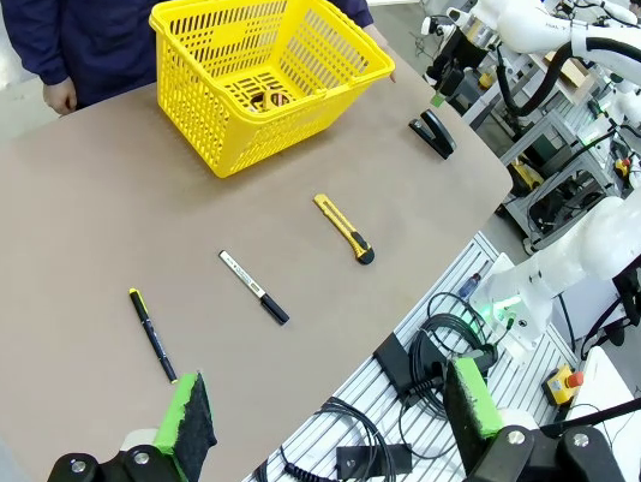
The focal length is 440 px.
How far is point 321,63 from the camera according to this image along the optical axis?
0.787 meters

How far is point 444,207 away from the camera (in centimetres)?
88.7

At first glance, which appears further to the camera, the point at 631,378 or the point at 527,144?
the point at 631,378

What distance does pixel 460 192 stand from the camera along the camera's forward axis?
0.937 metres

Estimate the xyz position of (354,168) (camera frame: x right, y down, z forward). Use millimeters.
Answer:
(66, -137, 823)

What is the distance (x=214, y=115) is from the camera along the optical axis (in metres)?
0.567

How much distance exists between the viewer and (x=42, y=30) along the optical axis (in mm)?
593

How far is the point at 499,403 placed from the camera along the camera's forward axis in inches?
35.44

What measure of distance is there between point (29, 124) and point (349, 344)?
164.0 centimetres

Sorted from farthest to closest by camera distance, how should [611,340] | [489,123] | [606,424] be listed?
1. [489,123]
2. [611,340]
3. [606,424]

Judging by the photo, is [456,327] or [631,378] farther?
[631,378]

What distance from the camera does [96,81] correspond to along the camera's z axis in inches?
29.07

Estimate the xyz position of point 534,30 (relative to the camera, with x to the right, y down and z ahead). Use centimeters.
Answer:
(39.6, -38.2, 66.6)

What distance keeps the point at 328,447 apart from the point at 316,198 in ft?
1.408

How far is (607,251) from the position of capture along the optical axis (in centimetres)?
70.8

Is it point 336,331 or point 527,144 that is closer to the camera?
point 336,331

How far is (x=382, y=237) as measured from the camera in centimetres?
76.8

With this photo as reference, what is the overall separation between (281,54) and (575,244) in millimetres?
713

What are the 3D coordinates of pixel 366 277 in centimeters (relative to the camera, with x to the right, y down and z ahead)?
(7.6, 5.9, 71.3)

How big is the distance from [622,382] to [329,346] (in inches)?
40.23

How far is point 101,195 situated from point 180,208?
0.398ft

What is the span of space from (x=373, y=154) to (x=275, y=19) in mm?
331

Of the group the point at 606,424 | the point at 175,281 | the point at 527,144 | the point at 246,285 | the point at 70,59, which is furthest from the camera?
the point at 527,144
